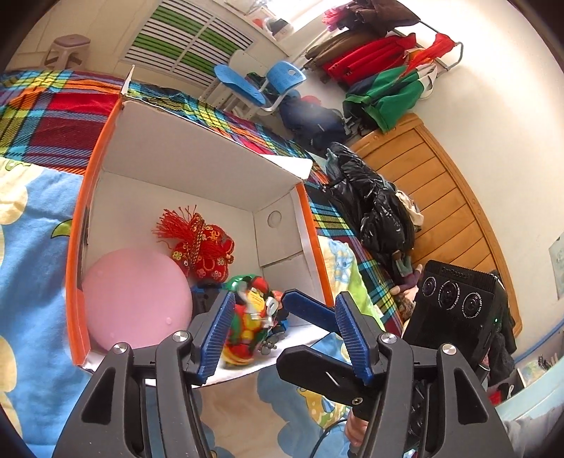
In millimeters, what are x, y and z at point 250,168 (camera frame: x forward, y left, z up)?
(225, 34, 75)

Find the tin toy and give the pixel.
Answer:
(247, 328)

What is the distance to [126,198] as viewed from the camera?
0.17 m

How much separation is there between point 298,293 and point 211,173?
0.501ft

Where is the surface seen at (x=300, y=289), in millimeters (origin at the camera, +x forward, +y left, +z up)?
(243, -20, -59)

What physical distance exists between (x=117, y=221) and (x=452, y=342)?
0.29m

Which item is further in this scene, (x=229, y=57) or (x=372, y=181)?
(x=229, y=57)

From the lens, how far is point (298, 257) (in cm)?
25.2

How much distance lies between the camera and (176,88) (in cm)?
126.8

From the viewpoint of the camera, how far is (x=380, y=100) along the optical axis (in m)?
0.89

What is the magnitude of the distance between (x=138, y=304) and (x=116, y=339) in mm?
30

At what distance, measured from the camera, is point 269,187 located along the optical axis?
0.867 feet

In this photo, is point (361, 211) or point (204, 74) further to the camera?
point (204, 74)

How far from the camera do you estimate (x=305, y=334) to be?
192 millimetres

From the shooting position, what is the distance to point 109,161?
15.1cm

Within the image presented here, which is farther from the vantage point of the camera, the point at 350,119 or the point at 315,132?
the point at 350,119

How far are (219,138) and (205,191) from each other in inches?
3.24

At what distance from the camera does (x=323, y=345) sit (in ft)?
1.01
